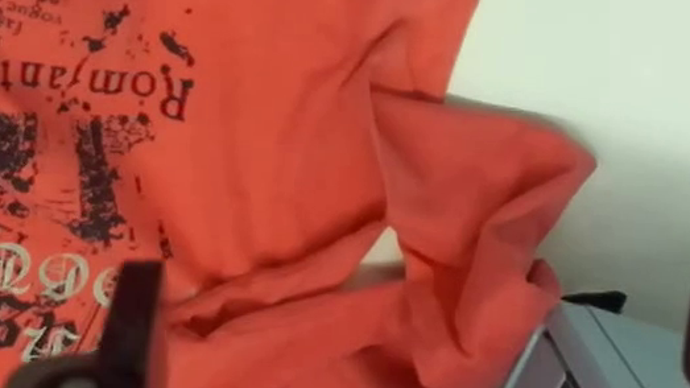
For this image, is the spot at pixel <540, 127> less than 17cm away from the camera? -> nope
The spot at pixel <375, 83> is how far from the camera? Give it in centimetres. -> The spot at pixel <375, 83> sits about 41.2cm away.
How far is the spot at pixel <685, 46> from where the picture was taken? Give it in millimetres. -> The depth is 424mm.
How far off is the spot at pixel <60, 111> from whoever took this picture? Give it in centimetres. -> It's 39.3cm away.
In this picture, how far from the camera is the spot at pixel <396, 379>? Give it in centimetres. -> Roughly 46.6cm.
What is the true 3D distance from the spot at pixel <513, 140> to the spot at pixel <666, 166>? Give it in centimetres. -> Around 7.5cm, point to point.
